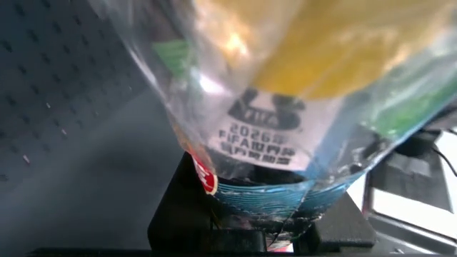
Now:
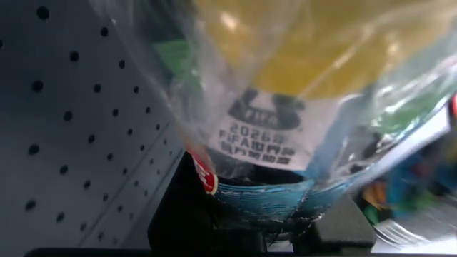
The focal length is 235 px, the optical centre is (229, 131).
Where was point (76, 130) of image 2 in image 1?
[37, 48]
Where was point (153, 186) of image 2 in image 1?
[88, 122]
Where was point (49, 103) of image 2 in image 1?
[23, 23]
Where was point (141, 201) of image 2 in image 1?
[75, 128]
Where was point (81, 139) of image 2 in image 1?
[38, 56]
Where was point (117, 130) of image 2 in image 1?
[66, 63]
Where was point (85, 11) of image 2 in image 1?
out of view
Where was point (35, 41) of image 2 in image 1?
out of view
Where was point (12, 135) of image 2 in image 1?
out of view
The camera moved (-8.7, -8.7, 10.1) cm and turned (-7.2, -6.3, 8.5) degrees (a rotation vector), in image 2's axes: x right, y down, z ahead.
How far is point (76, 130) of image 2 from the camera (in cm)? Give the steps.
Same point in image 1: (37, 48)
Lens distortion: small
Without the rotation = (37, 48) rotated by (7.2, 6.3, -8.5) degrees = (58, 49)
Disparity in y = 49 − 130 = -81 px
Pixels from centre = 49 − 131 = -82 px
Depth = (focal length × move down − pixels from centre × move ahead) ÷ disparity = (235 × (-8.7) − (-82) × 10.1) ÷ (-81) = (-2044.5 − (-828.2)) ÷ (-81) = -1216.3 ÷ (-81) = 15.0 cm
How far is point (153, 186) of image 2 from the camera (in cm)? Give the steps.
Same point in image 1: (88, 122)
Lens distortion: small
Without the rotation = (88, 122) rotated by (7.2, 6.3, -8.5) degrees = (118, 112)
Disparity in y = 112 − 186 = -74 px
Pixels from centre = 112 − 131 = -19 px
Depth = (focal length × move down − pixels from centre × move ahead) ÷ disparity = (235 × (-8.7) − (-19) × 10.1) ÷ (-74) = (-2044.5 − (-191.9)) ÷ (-74) = -1852.6 ÷ (-74) = 25.0 cm
